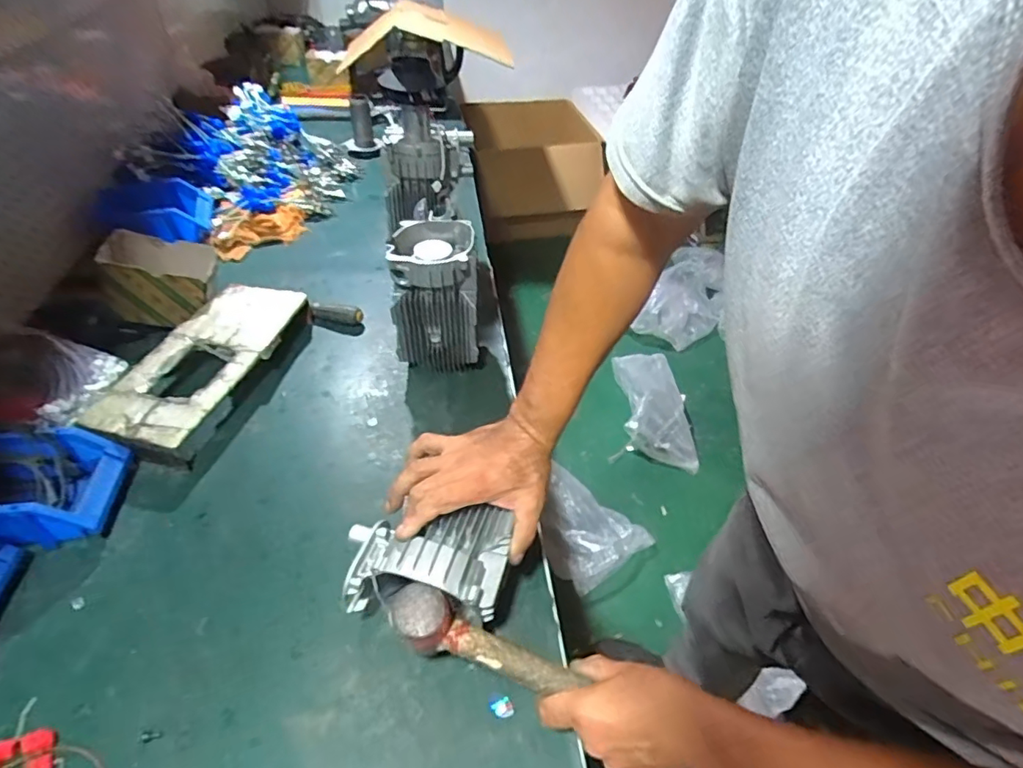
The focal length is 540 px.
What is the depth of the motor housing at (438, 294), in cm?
80.4
